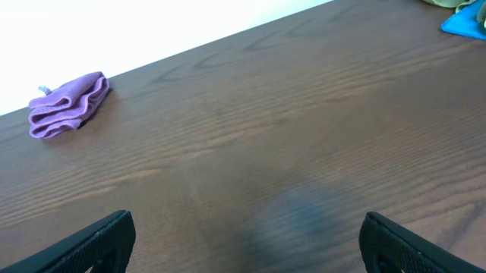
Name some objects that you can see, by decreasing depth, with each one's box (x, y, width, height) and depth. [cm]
1. folded purple cloth: [29, 72, 80, 66]; 42.3 cm
2. blue cloth: [441, 0, 45, 40]; 39.4 cm

